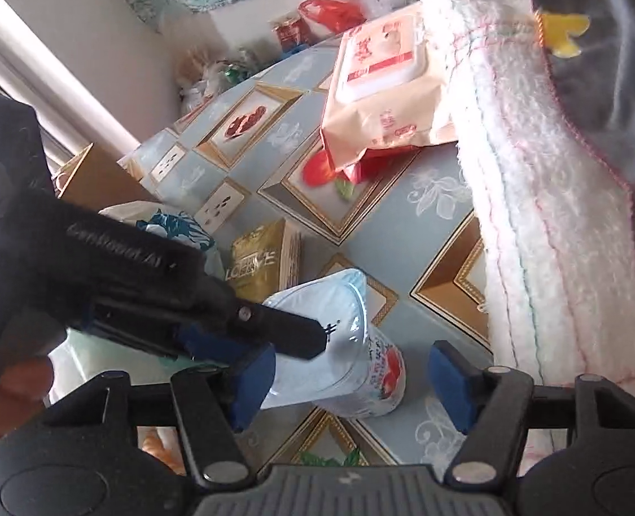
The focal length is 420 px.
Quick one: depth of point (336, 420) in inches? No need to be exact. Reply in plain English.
Estimated at 9 inches.
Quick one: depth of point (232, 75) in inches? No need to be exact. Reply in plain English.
Estimated at 69 inches.
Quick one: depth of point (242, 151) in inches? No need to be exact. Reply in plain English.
Estimated at 19 inches.
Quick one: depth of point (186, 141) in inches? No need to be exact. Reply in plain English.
Estimated at 24 inches.
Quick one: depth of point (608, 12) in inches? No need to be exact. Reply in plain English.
Estimated at 8 inches.
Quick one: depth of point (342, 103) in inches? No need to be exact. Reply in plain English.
Estimated at 13 inches.
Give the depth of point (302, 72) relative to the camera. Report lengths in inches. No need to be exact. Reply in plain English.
It's roughly 21 inches from the lens.
